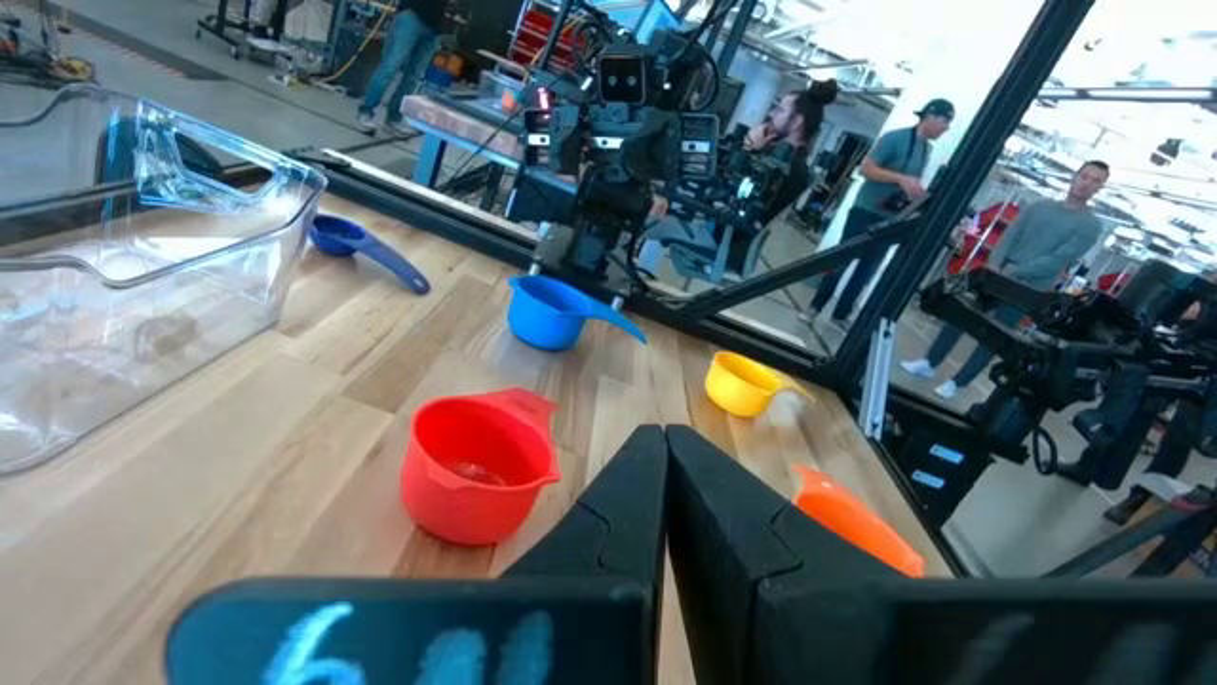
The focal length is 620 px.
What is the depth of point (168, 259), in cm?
46.0
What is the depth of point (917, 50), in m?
4.003
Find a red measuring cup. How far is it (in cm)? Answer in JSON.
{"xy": [480, 467], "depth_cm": 36.4}
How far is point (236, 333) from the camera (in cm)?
40.0
